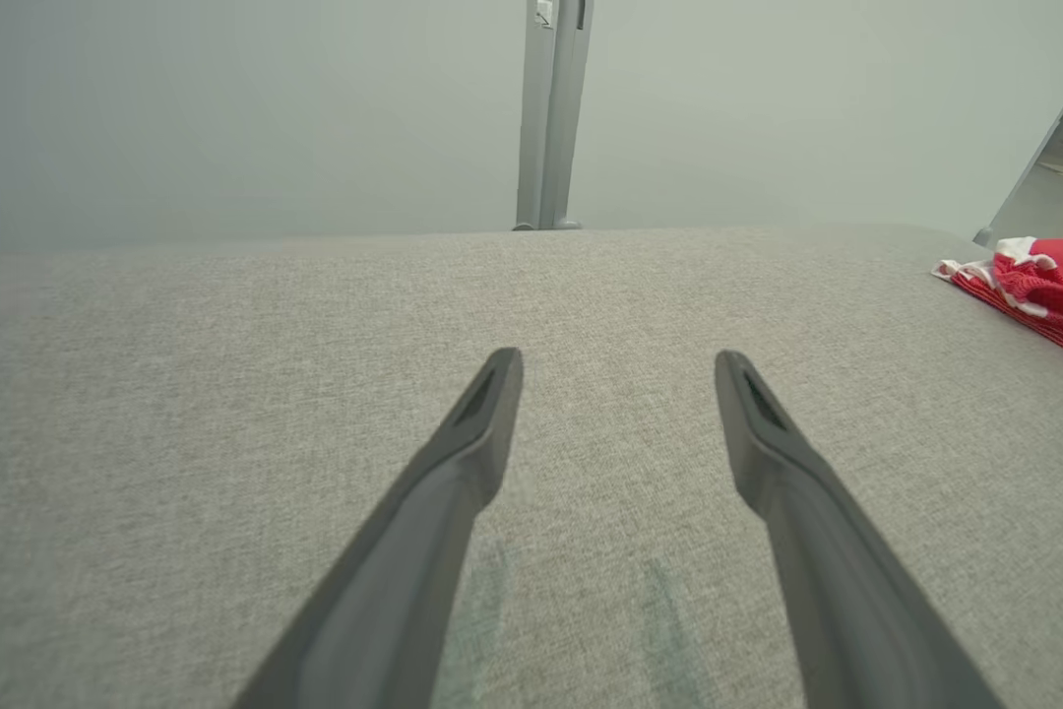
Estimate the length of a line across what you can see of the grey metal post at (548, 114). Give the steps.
Physical size ≈ 6.8 cm
Endpoints: (523, 113), (578, 116)
Size in the image = √((578 − 523)² + (116 − 113)²) = 55 px
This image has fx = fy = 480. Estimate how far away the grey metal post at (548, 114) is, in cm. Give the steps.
Distance from the camera = focal length × physical size ÷ size in the image = 480 × 6.8 ÷ 55 = 59.3 cm
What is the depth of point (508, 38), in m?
0.507
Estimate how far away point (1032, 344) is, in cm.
30.8
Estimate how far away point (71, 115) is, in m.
0.404
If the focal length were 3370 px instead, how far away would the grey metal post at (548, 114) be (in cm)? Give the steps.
Distance from the camera = focal length × physical size ÷ size in the image = 3370 × 6.8 ÷ 55 = 416.7 cm
